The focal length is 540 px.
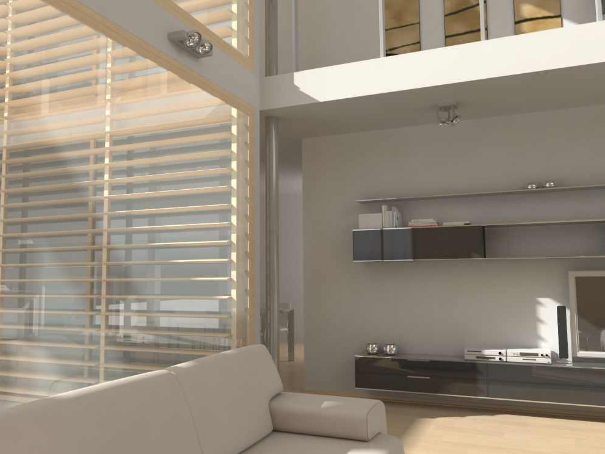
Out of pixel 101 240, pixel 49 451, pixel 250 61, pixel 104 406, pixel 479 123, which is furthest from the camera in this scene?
pixel 479 123

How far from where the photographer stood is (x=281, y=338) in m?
9.92

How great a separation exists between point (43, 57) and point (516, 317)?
4.26 m

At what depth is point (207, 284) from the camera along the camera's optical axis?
395cm

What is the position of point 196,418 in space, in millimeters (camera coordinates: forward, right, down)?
(2207, -433, 782)

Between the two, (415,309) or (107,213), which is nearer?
(107,213)

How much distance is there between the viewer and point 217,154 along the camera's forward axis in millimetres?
4150

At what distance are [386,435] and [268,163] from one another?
9.46 feet

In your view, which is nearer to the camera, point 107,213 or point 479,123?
point 107,213

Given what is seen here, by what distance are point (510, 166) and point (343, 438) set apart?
3.34 m

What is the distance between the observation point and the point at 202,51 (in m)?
3.86

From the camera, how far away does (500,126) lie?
16.7ft

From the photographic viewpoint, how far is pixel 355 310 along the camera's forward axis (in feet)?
18.0

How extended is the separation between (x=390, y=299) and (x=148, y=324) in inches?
108

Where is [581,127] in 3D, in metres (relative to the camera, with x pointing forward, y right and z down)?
(4.83, 2.49, -0.89)

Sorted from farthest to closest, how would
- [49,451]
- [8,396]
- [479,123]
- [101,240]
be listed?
[479,123] > [101,240] > [8,396] > [49,451]

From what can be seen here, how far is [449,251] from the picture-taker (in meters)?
4.89

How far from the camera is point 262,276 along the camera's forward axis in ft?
33.4

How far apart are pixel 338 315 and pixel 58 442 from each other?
411cm

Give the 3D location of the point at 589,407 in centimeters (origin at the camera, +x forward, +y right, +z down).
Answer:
(464, 245, 154)

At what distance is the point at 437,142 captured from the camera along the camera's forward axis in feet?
17.4

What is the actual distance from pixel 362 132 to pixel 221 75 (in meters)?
1.87

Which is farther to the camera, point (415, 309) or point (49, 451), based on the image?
point (415, 309)
